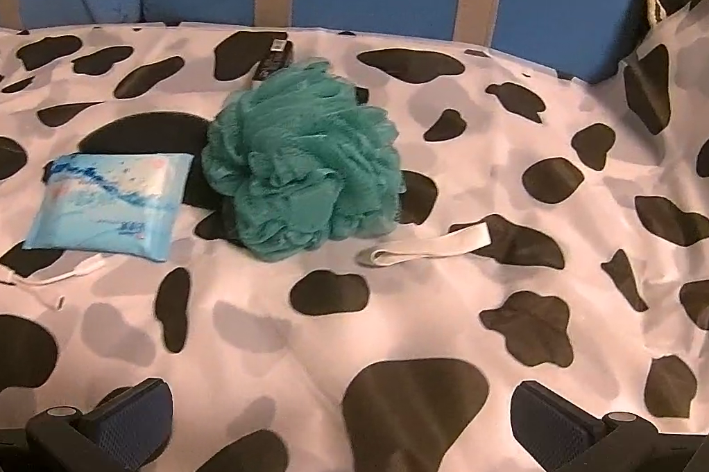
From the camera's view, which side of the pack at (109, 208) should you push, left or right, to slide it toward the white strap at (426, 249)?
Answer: Left.
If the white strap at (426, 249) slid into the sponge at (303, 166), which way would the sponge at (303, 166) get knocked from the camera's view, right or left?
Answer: Left.
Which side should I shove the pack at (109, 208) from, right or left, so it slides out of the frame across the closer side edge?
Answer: Right.
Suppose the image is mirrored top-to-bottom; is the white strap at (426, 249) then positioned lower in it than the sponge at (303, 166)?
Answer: No.
